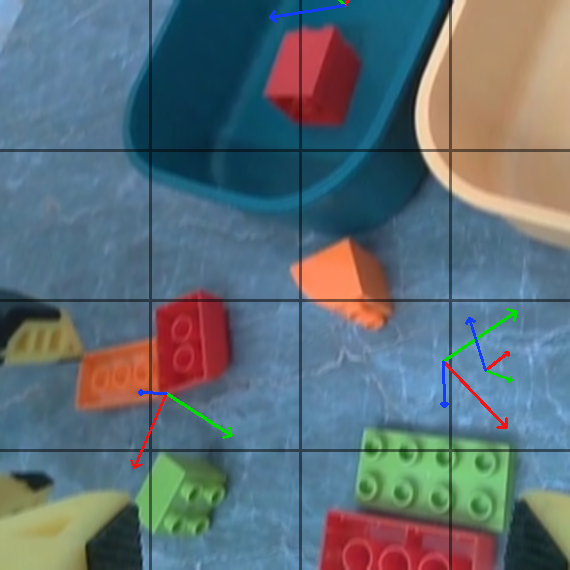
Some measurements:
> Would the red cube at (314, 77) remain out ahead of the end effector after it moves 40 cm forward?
no
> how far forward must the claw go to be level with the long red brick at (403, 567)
roughly 12 cm
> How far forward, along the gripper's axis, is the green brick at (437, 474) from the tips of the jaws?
roughly 14 cm
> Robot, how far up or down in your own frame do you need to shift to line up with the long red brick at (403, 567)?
15 cm down
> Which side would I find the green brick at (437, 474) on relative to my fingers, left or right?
right
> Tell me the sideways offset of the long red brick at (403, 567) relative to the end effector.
3 cm right
